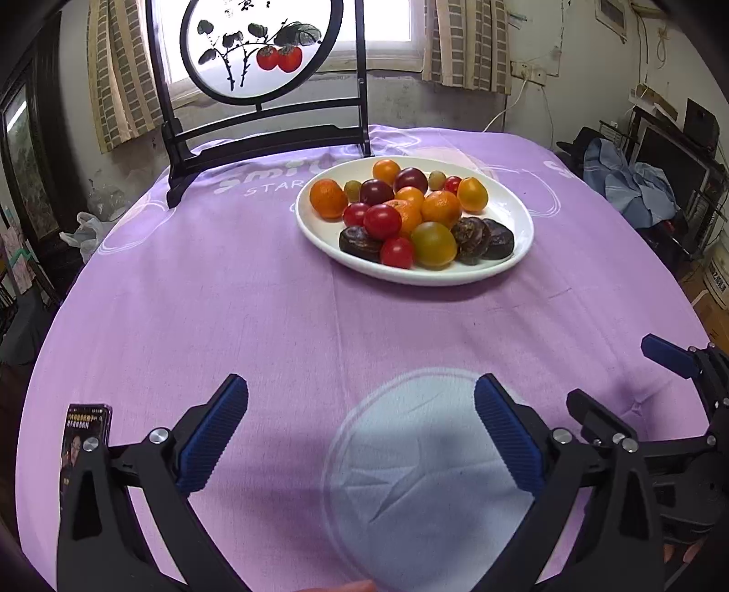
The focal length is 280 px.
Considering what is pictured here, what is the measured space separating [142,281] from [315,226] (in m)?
0.212

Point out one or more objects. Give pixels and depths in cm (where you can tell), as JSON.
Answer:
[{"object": "round painted screen", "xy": [255, 50]}, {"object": "phone", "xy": [84, 437]}, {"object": "white plate", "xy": [510, 214], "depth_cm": 28.1}]

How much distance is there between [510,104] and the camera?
2.699ft

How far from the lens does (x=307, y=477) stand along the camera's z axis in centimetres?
14.0

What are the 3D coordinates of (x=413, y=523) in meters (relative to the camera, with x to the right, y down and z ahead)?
(0.030, 0.125, 0.118)

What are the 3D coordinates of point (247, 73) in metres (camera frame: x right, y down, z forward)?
(-0.179, -0.358, 0.307)

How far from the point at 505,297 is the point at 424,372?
0.107m

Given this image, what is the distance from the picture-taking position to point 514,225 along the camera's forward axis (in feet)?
0.871

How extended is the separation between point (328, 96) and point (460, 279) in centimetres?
98.9

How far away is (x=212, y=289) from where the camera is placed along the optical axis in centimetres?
24.0

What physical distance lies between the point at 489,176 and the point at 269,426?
0.427 metres

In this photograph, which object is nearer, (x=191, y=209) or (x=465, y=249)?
(x=465, y=249)

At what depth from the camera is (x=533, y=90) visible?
30.00 inches

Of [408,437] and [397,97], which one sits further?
[397,97]

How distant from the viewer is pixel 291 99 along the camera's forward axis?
2.680 ft

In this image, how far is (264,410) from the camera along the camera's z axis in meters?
0.168

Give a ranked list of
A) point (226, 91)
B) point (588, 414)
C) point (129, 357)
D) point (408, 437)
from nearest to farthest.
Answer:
1. point (588, 414)
2. point (408, 437)
3. point (129, 357)
4. point (226, 91)

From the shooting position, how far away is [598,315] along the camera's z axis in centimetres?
20.1
